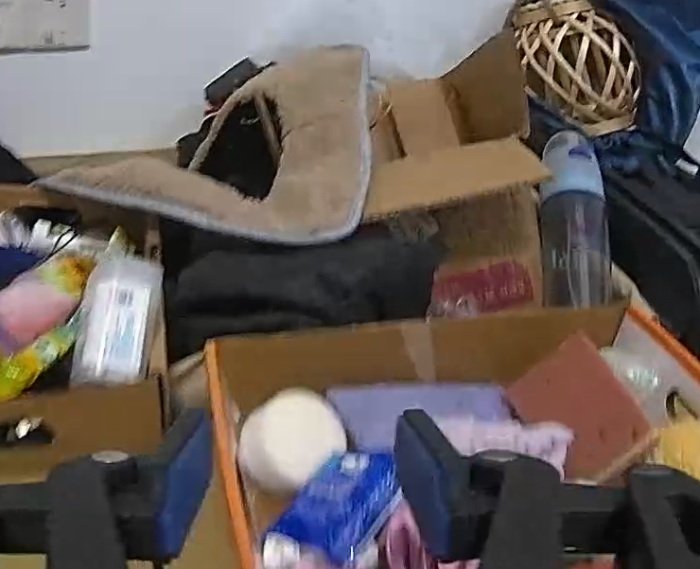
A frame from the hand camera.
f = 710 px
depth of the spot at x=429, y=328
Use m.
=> 0.489 m
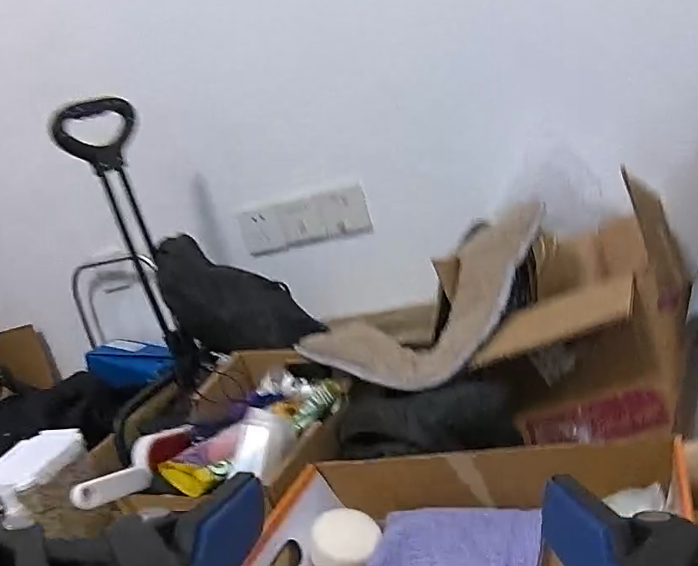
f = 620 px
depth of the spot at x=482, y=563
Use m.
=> 0.422 m
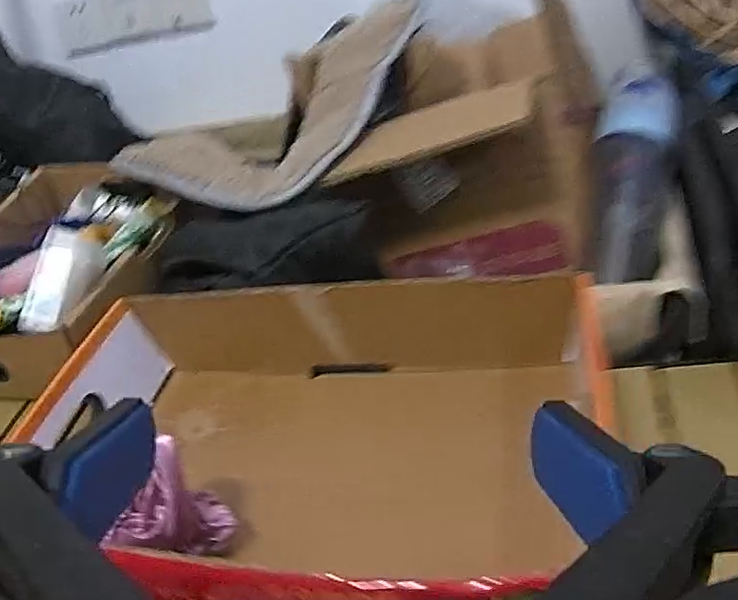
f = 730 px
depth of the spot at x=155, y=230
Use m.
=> 0.659 m
